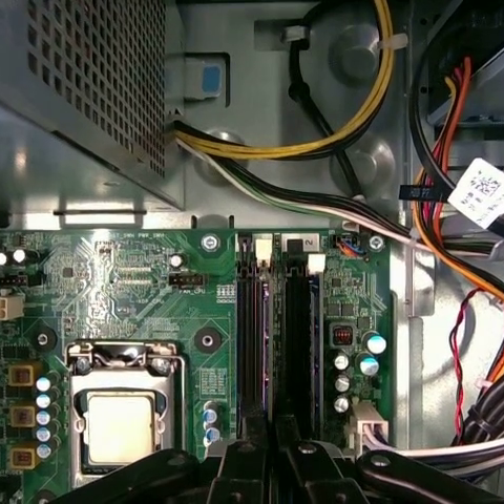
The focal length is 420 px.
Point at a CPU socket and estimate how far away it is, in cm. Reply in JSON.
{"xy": [126, 383], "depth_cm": 18.0}
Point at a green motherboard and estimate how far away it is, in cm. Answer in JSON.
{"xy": [54, 341], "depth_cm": 18.7}
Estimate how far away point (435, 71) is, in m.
0.160
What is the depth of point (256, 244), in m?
0.172
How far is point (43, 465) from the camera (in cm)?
18.7
